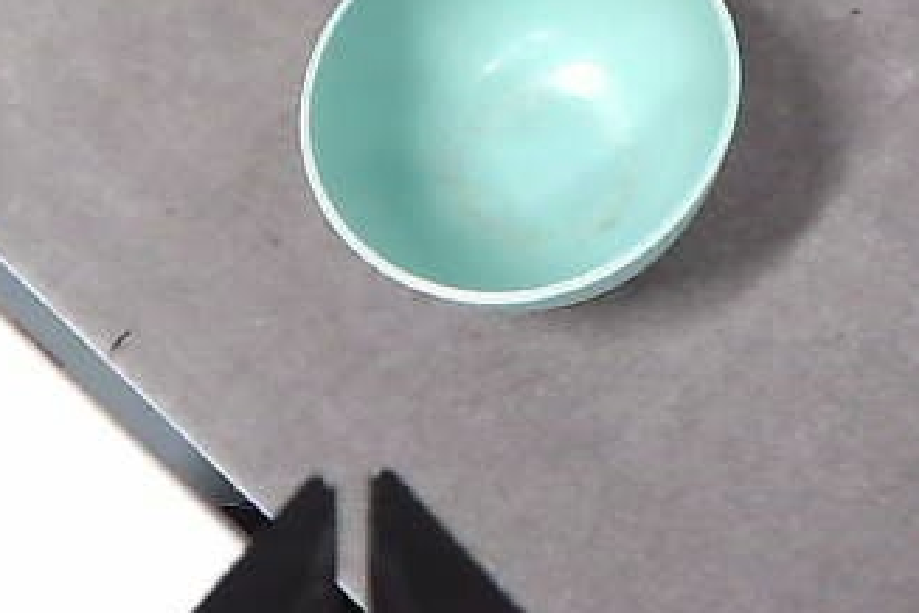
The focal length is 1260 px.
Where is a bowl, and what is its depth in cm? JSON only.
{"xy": [521, 102], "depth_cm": 39.4}
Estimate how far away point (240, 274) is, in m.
0.407
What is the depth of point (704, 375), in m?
0.351
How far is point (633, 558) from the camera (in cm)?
33.9
